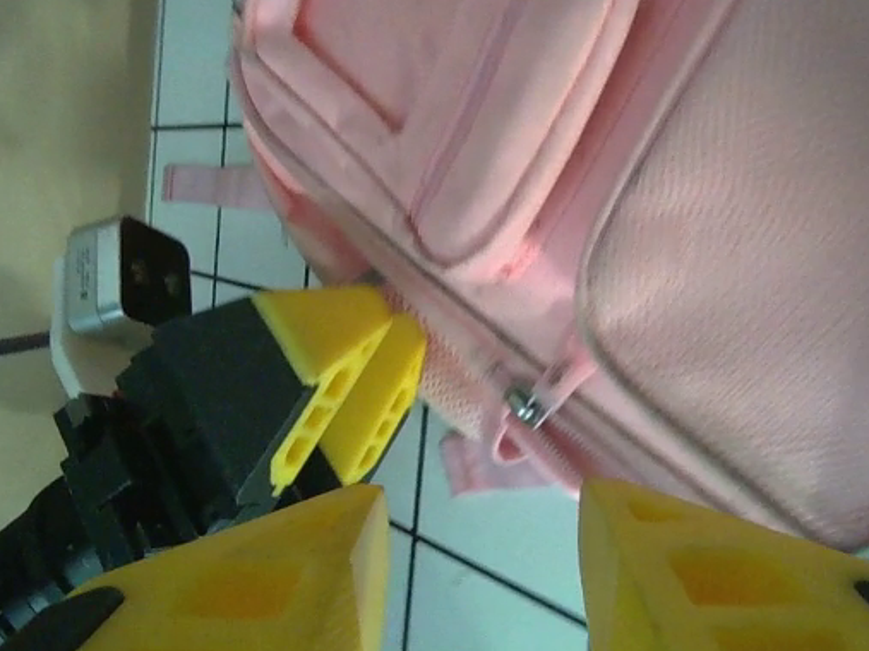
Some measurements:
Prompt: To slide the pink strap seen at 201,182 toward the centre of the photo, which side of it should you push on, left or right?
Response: Left

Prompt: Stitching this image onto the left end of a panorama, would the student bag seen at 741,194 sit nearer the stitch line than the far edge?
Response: Yes

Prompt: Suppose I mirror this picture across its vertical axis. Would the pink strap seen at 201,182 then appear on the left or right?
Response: Right

